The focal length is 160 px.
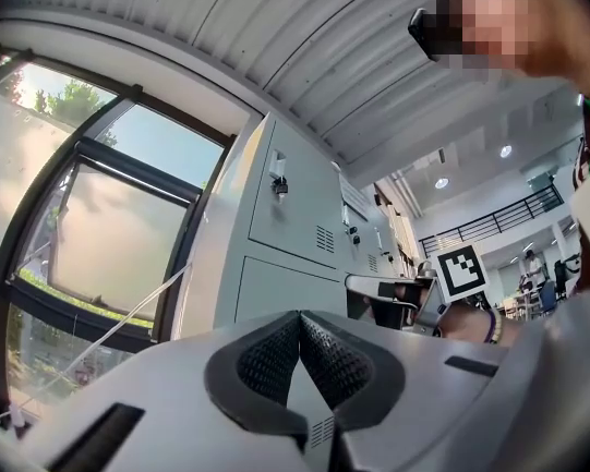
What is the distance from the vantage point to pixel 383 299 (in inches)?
7.72

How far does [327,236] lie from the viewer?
17.42 inches

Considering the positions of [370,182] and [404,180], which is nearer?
[370,182]

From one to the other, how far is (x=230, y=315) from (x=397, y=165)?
193.2cm

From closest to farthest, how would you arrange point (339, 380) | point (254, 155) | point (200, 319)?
point (339, 380) → point (200, 319) → point (254, 155)

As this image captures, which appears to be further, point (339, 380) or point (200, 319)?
point (200, 319)

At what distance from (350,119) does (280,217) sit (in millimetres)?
1607

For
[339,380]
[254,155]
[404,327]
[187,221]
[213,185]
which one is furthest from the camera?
[213,185]

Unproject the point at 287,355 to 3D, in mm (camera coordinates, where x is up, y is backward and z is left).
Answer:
(-74, -89, 5)

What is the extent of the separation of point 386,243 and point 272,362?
0.883 m

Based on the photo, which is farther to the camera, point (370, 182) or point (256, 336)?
point (370, 182)

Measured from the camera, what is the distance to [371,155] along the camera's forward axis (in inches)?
63.72

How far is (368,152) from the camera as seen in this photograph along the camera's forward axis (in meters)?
1.660

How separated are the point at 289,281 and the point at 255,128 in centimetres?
123.8

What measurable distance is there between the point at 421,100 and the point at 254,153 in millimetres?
1834

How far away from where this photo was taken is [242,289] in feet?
0.790

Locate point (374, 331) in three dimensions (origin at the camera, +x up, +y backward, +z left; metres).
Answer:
(-0.051, -0.076, -0.042)

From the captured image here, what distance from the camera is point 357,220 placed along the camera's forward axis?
62.0cm

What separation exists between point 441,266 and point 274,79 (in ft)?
5.469

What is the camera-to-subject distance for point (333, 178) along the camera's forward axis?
1.948ft

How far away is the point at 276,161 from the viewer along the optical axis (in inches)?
15.56

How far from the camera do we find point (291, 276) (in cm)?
31.4

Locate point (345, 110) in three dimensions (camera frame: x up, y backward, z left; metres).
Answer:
(1.182, -1.285, -0.472)
